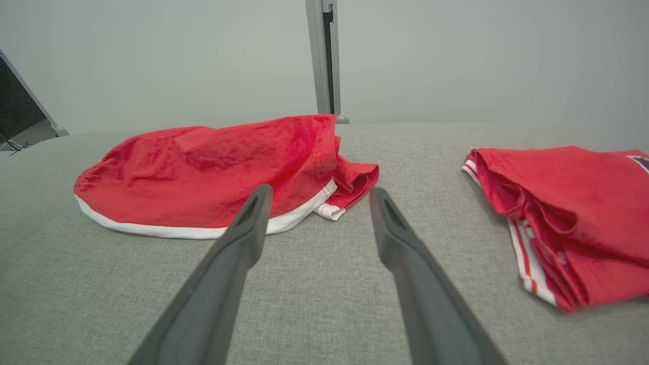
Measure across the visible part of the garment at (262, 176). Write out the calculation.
True size ≈ 31.1 cm
Endpoints: (75, 195), (376, 165)
Size in the image = √((376 − 75)² + (195 − 165)²) = 302 px
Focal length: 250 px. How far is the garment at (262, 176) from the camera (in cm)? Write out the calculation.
Depth = focal length × true size / size in the image = 250 × 31.1 / 302 = 25.7 cm
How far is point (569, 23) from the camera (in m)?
0.470
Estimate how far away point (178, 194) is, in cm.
24.8
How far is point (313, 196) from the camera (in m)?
0.224
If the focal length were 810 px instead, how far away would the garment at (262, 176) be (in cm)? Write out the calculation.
Depth = focal length × true size / size in the image = 810 × 31.1 / 302 = 83.4 cm
